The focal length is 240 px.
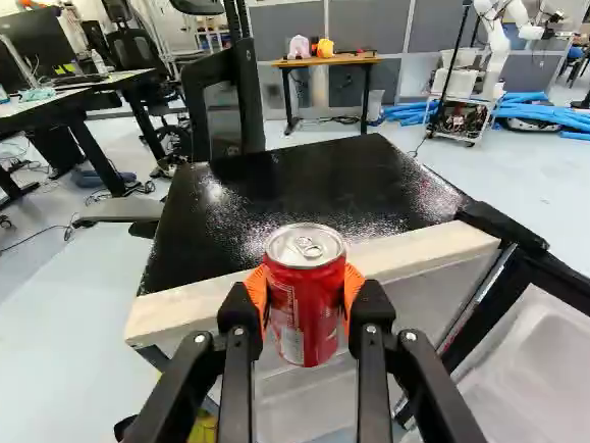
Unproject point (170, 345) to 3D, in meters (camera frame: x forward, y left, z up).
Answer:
(0.248, 0.127, -0.128)

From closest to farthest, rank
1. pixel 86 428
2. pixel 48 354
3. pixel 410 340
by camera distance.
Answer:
1. pixel 410 340
2. pixel 86 428
3. pixel 48 354

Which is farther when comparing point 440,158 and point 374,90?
point 374,90

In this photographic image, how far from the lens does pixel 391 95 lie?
291.5 centimetres

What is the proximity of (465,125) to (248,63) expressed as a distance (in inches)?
96.30

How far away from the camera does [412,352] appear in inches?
4.26

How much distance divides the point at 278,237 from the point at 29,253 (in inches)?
87.97

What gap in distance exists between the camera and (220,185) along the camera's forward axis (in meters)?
0.452

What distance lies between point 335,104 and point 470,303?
10.402 feet

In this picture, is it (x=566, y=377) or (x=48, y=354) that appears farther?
(x=48, y=354)

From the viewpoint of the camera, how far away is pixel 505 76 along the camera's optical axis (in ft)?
8.822

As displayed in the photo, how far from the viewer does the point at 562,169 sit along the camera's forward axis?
186.3 cm

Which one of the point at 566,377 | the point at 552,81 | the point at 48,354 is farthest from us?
the point at 552,81

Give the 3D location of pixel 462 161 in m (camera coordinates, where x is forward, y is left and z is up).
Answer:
(2.093, -1.476, 0.524)

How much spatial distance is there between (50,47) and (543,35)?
3.550m

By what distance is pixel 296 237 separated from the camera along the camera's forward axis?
17.1 centimetres

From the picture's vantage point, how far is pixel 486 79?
84.00 inches

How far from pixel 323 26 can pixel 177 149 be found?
76.04 inches

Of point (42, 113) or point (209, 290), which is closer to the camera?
point (209, 290)

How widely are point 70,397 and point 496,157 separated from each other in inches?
124.65

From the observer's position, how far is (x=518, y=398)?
287 millimetres

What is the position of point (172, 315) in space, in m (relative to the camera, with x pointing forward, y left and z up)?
(0.246, 0.123, -0.096)

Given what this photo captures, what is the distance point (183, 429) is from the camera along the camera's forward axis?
0.314ft
